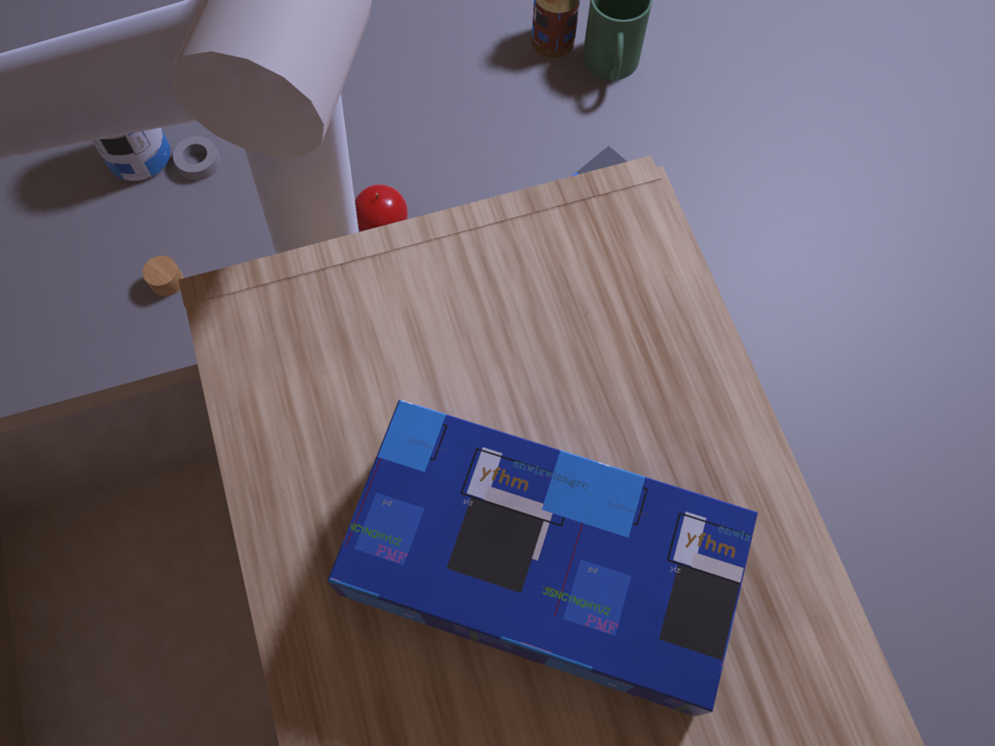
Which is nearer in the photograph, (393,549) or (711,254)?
(393,549)

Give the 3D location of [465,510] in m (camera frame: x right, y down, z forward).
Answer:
(-0.013, 0.055, 0.379)

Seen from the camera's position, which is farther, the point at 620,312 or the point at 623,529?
the point at 620,312

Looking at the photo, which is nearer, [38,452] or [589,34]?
[38,452]

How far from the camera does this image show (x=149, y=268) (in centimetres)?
116.9

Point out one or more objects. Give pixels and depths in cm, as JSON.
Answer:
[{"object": "mug", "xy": [615, 37], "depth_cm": 124.6}, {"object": "box", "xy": [548, 557], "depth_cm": 37.2}]

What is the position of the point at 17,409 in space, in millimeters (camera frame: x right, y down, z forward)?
(-567, 43, 1128)

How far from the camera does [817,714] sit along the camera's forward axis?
1.257ft

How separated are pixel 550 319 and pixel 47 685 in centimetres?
35.2

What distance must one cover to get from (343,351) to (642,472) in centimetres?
14.7

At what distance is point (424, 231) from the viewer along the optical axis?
1.527 feet

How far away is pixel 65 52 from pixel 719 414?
358 mm

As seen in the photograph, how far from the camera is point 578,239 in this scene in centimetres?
46.6

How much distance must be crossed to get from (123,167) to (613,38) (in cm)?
65.3

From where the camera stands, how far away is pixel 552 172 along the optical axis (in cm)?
126.3

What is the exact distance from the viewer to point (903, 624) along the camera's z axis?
1.045 m

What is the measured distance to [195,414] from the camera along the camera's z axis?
1.704ft

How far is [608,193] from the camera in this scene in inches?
18.73
